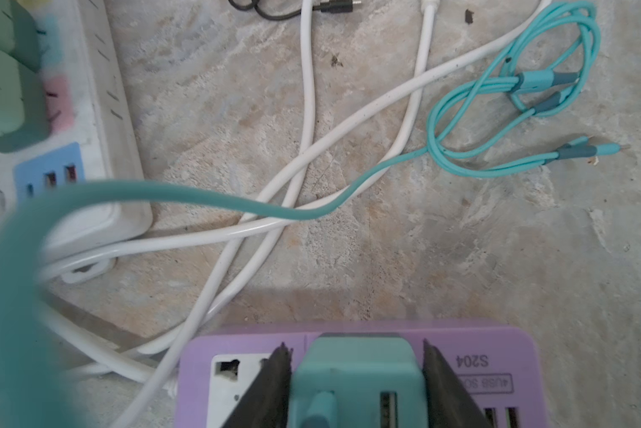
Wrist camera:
end effector proximity winner the purple power strip at 491,350 vs the teal plug at 356,371: teal plug
